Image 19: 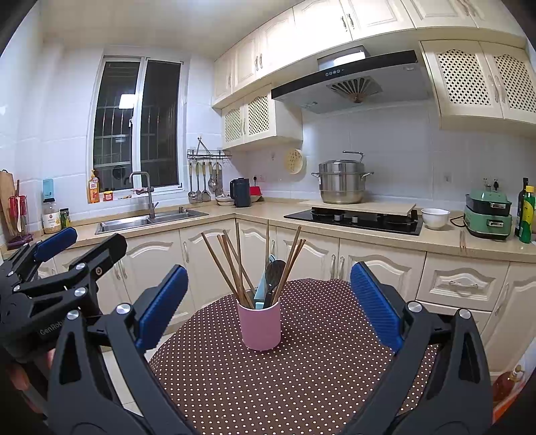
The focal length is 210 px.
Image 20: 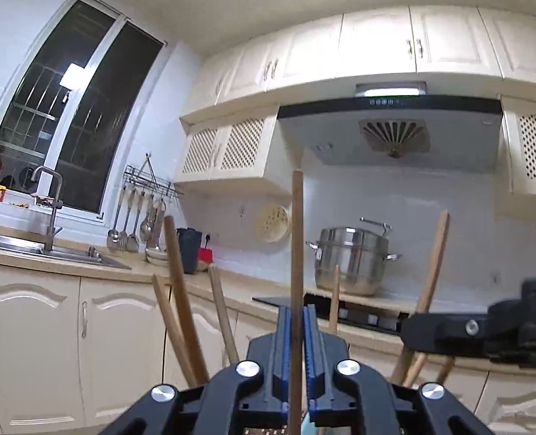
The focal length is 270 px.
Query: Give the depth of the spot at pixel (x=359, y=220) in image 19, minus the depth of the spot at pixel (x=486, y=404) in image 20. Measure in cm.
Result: 50.7 cm
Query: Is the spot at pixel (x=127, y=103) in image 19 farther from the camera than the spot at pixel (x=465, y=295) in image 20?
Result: yes
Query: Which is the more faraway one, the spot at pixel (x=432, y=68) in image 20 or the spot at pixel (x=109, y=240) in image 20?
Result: the spot at pixel (x=109, y=240) in image 20
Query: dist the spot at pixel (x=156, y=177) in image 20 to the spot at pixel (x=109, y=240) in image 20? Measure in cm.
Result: 47.2 cm
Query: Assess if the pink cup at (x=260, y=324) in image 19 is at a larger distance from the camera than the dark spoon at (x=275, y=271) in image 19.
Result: no
